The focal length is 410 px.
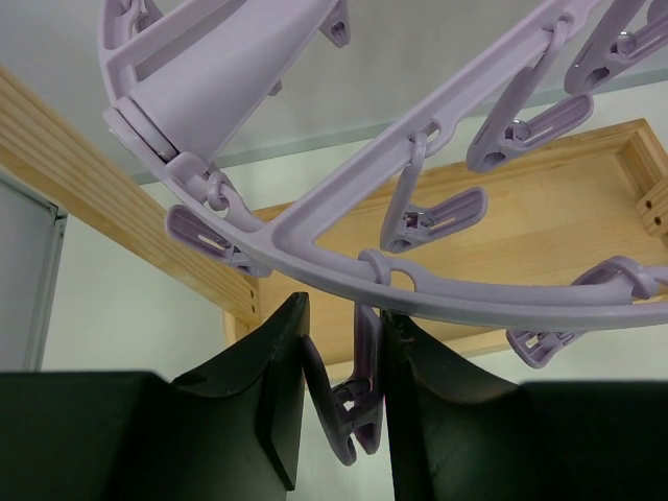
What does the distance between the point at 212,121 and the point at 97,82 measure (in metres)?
0.502

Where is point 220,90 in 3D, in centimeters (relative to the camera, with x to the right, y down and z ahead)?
(-3.6, -4.9, 12.4)

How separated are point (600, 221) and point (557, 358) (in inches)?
7.42

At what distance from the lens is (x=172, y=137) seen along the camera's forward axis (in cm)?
12.0

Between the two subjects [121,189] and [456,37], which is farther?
[456,37]

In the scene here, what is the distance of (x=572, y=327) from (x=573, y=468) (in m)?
0.096

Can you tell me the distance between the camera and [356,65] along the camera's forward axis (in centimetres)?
53.3

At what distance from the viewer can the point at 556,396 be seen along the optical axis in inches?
1.30

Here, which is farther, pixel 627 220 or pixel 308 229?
pixel 627 220

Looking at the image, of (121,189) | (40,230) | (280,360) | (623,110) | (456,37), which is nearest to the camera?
(280,360)

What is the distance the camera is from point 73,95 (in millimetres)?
523

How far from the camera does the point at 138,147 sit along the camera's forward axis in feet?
0.389

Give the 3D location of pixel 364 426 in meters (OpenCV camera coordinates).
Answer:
(0.009, 0.059, 0.136)

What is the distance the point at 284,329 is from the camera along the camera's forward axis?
107 mm

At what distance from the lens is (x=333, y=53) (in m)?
0.511

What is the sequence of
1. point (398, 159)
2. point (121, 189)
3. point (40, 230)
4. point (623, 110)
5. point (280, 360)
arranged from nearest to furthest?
point (280, 360), point (398, 159), point (121, 189), point (623, 110), point (40, 230)

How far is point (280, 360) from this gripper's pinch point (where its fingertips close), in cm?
6.1

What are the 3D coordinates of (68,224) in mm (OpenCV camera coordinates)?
(-447, -43, 666)

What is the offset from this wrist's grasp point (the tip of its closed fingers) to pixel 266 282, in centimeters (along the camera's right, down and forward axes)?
(-10.1, 2.4, 41.1)

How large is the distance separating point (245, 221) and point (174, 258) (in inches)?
9.74

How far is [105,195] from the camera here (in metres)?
0.267

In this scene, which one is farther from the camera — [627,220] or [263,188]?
[263,188]

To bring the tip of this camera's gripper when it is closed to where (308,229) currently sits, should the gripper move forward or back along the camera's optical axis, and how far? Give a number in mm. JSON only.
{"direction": "back", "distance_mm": 26}

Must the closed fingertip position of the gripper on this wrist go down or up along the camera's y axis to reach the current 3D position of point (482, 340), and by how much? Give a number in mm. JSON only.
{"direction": "down", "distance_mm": 79}

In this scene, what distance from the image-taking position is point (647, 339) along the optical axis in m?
0.460

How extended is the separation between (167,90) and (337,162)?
519 mm

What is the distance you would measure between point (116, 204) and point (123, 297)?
37.2cm
